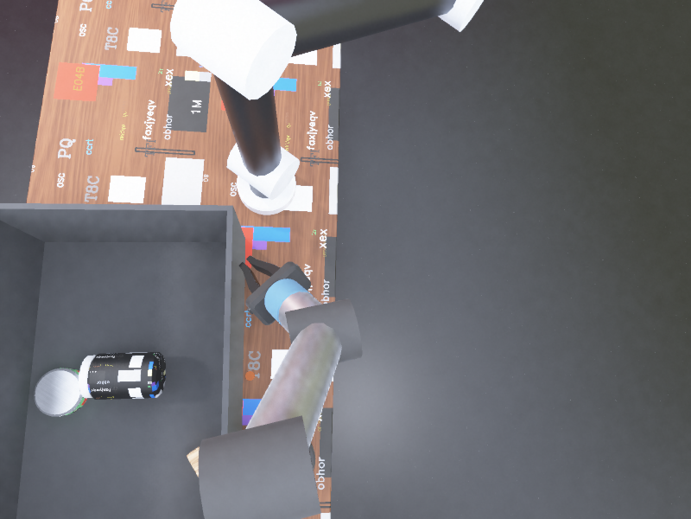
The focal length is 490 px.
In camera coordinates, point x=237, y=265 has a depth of 86 cm.
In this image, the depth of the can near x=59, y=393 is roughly 89 cm.
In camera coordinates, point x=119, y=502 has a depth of 89 cm.
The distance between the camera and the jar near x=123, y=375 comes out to 86 cm.
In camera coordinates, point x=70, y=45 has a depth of 107 cm.
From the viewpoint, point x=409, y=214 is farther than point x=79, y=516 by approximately 104 cm.
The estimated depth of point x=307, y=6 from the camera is 56 cm.
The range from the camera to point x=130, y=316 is 96 cm.
